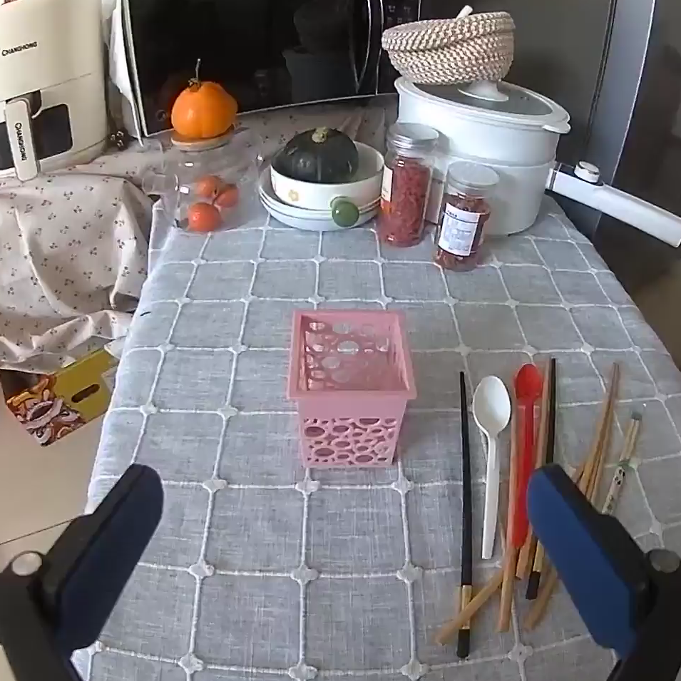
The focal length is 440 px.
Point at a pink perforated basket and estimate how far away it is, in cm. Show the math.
Position in the image: (348, 375)
Endpoints: (351, 311), (351, 466)
Size in the image = 466 - 311 = 155 px
True size: about 11.3 cm
Distance = focal length * true size / size in the image = 440 * 11.3 / 155 = 32.1 cm
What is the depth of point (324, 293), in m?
0.47
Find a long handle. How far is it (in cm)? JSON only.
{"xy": [490, 458], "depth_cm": 32.2}
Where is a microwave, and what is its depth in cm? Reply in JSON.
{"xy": [277, 24], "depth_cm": 48.8}
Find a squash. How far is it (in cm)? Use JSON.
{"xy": [320, 156], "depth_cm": 50.4}
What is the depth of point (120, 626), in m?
0.23
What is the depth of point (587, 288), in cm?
48.7
